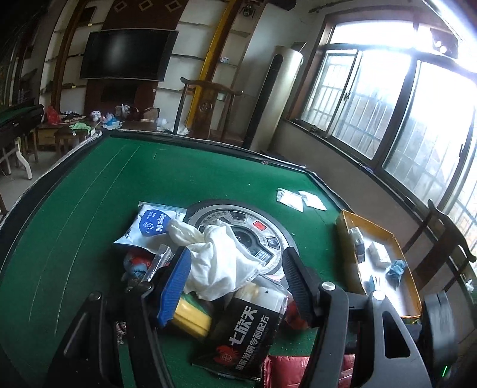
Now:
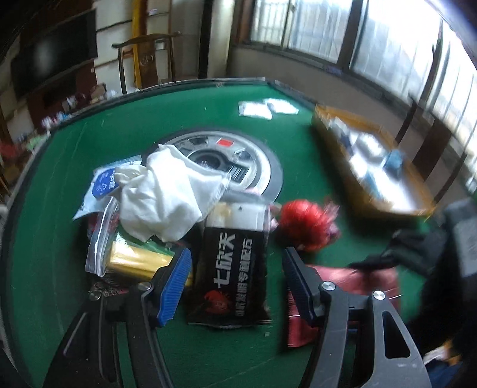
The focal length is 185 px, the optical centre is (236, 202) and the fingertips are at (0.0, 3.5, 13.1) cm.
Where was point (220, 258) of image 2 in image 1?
[240, 324]
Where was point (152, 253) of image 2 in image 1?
[189, 305]
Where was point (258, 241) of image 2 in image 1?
[273, 319]
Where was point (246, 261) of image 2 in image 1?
[260, 332]
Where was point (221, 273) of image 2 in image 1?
[237, 335]
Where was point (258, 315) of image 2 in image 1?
[252, 372]
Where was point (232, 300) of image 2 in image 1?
[239, 357]
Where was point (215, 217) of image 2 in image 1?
[244, 293]
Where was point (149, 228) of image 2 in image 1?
[194, 286]
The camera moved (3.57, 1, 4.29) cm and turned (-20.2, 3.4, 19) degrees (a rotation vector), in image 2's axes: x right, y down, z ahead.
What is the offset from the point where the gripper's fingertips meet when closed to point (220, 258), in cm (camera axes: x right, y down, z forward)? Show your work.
Match in image 1: (240, 324)
Lens distortion: too large to triangulate
Depth ≈ 13.6 cm
Right of the camera ≈ -1.2 cm
Down from the camera ≈ 4.3 cm
From the fingertips = (right, down, depth) − fingertips = (-1.2, 4.3, 13.6) − (0.0, 3.5, 13.1) = (-1.2, 0.8, 0.5) cm
Would the fingertips close on that exact spot? yes
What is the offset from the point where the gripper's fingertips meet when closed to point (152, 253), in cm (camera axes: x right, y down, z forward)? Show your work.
Match in image 1: (189, 305)
Lens distortion: too large to triangulate
Depth ≈ 13.4 cm
Right of the camera ≈ -6.8 cm
Down from the camera ≈ 4.1 cm
From the fingertips = (right, down, depth) − fingertips = (-6.8, 4.1, 13.4) − (0.0, 3.5, 13.1) = (-6.8, 0.6, 0.3) cm
Would the fingertips close on that exact spot? no
